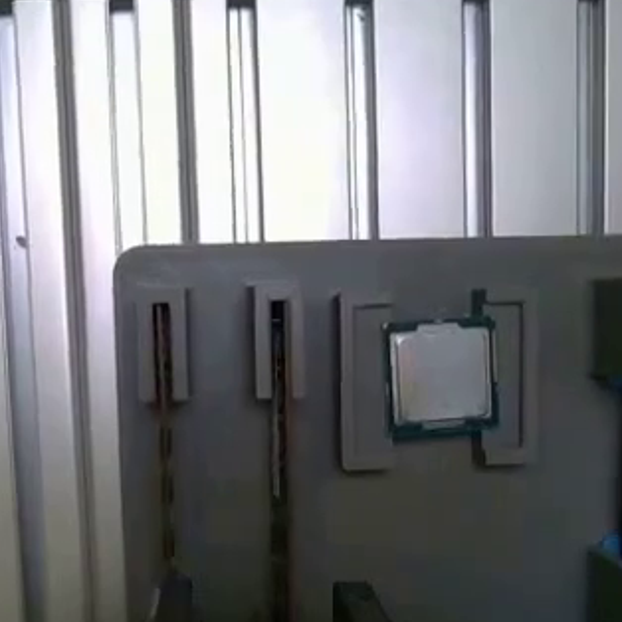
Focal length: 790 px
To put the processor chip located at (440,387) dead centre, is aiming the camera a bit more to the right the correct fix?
Yes.
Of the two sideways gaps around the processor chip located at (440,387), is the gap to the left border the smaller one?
No.
